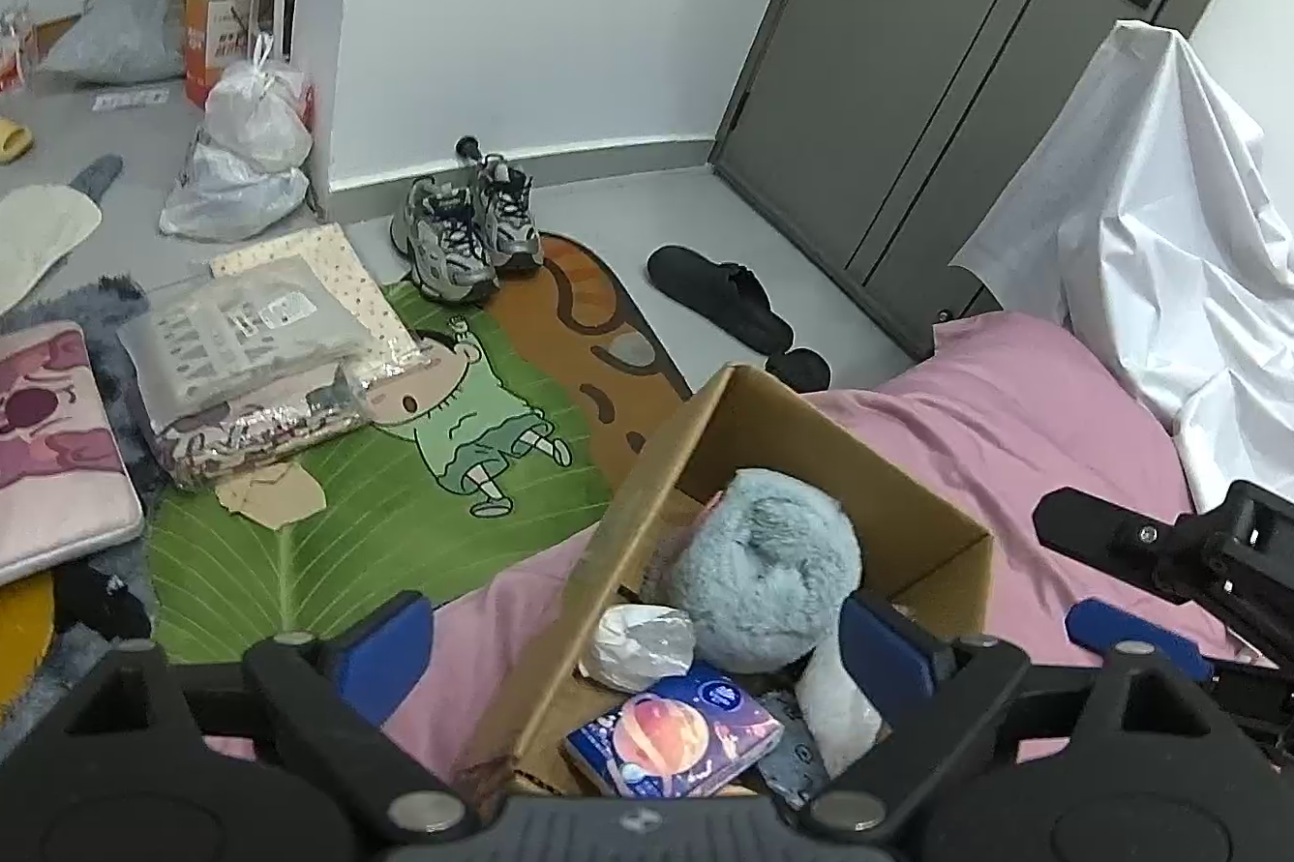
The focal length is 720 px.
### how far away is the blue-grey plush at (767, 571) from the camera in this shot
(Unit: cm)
27.7 cm.

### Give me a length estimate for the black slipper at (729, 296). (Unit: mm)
275 mm.

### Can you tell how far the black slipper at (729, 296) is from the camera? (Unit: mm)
1142 mm.

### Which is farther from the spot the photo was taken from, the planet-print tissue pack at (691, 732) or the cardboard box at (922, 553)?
The cardboard box.

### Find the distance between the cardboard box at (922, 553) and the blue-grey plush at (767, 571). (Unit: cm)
9.7 cm.

